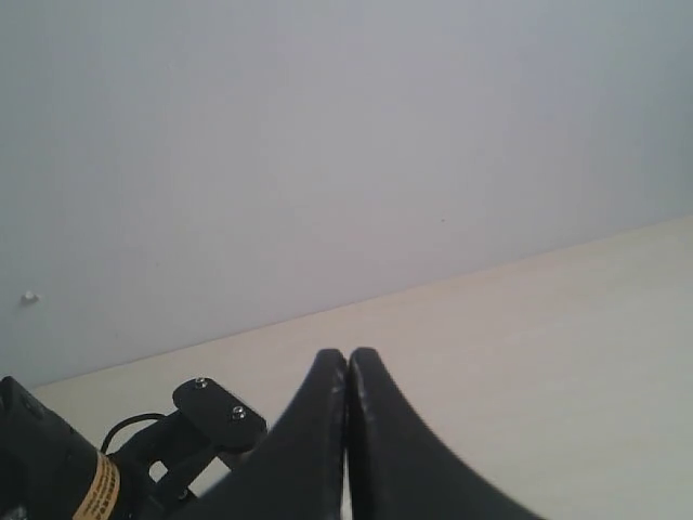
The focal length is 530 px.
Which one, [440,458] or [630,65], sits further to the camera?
[630,65]

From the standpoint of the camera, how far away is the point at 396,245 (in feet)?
2.17

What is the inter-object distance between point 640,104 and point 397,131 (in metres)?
0.27

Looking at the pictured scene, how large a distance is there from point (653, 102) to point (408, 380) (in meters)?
0.41

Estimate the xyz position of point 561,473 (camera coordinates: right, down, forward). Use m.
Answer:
(0.148, 0.160, 0.368)

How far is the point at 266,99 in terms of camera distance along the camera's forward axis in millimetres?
586

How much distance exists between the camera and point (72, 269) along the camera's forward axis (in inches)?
26.22

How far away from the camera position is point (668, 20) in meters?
0.56

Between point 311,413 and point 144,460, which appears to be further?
point 144,460

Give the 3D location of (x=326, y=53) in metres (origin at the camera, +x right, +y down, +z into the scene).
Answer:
(-0.020, -0.198, 0.568)

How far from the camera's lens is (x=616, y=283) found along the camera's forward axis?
0.57 m

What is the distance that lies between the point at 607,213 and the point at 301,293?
1.275 feet

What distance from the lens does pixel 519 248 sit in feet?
2.19

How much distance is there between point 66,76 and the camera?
574 millimetres

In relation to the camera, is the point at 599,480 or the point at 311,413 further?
the point at 599,480

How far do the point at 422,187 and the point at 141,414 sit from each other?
1.331ft

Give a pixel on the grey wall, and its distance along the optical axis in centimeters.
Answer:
(324,163), 61.6 centimeters

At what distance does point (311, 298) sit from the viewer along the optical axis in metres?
0.69
